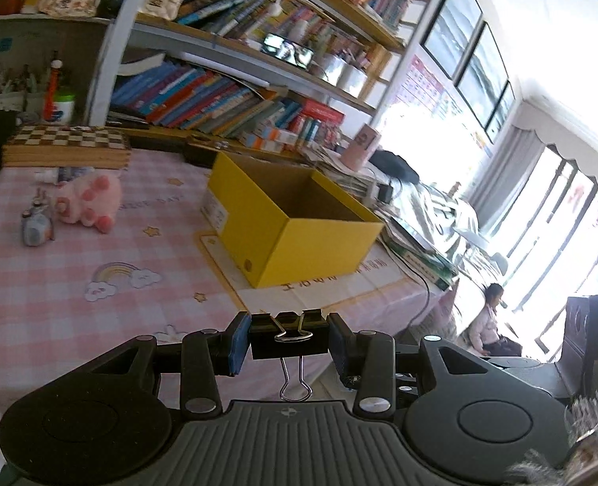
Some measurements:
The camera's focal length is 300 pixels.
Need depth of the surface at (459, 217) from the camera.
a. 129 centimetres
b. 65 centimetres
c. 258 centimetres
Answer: c
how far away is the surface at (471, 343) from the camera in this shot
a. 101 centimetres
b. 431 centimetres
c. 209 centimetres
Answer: c
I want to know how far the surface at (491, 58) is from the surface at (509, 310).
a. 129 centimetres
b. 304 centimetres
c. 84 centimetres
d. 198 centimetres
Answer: b
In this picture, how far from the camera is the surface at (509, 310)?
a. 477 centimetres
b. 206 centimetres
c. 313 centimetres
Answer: c
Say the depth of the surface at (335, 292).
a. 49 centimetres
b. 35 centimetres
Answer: a
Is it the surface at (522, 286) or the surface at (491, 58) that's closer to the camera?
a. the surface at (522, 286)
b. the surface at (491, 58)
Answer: b
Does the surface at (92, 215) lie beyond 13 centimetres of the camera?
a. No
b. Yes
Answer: b
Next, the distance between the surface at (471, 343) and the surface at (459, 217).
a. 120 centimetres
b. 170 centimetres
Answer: a
